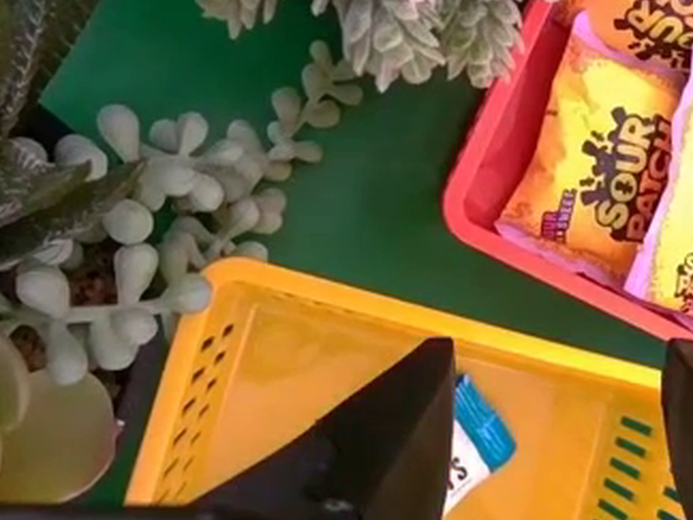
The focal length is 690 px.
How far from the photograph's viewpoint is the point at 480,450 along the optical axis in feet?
0.689

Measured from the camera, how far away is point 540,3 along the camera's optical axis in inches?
6.00

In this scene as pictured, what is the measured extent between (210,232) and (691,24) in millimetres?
146

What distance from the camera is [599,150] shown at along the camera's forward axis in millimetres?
194

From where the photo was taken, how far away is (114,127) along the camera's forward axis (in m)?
0.137

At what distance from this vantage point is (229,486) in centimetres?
6.5

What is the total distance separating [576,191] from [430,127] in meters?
0.048

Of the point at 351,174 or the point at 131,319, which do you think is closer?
the point at 131,319

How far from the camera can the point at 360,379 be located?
0.684 feet

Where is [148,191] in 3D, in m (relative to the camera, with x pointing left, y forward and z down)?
(0.037, 0.140, -0.013)

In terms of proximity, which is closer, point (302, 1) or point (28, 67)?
point (28, 67)

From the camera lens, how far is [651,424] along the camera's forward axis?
208mm

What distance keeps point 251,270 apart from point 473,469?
10.4cm

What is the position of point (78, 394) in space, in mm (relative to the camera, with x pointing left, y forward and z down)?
(48, 139, 25)

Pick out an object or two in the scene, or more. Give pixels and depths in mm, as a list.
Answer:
- yellow tray (287, 339): 205 mm

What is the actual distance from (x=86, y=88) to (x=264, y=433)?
0.104 meters

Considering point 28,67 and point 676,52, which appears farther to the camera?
point 676,52

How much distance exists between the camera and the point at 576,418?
0.221 metres
